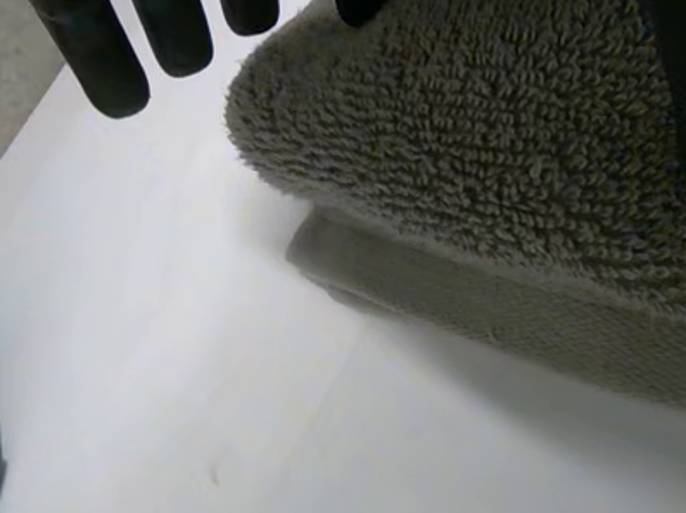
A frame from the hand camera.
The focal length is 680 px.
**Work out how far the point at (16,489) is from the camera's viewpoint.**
269 mm

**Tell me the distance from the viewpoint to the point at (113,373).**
259 mm

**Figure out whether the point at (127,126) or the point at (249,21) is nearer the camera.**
The point at (249,21)

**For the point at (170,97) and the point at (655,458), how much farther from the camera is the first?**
240 mm

